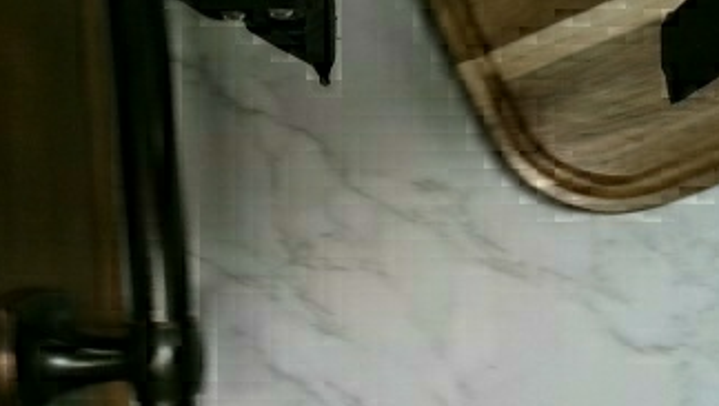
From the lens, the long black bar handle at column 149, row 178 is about 24.5 cm away.
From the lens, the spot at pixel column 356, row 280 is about 32.0 cm away.
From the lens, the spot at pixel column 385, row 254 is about 31.9 cm away.
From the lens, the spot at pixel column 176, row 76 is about 33.0 cm away.
